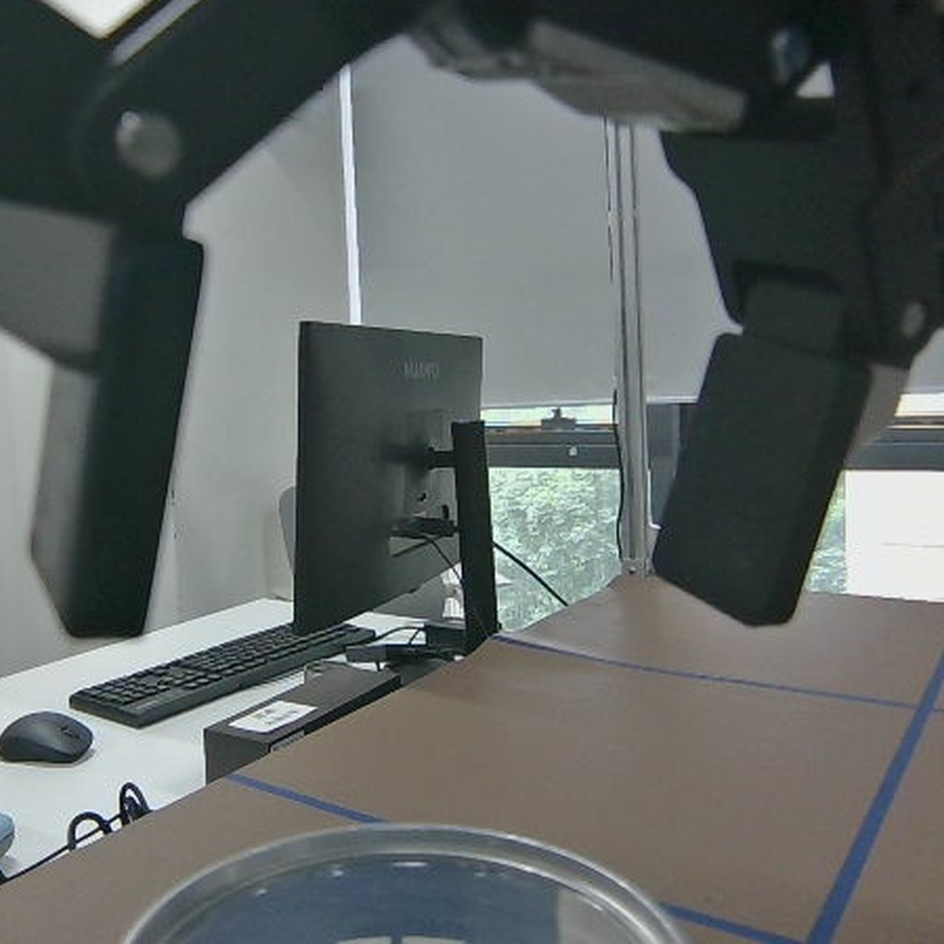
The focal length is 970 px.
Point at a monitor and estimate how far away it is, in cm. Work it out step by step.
Position in the image: (393, 470)
Edges: (395, 330), (395, 596)
Size in the image = 596 - 330 = 266 px
True size ≈ 31.1 cm
Depth = focal length · true size / size in the image = 970 · 31.1 / 266 = 113.4 cm
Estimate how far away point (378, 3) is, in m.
0.083
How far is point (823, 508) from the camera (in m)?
0.132
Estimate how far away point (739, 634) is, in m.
1.011
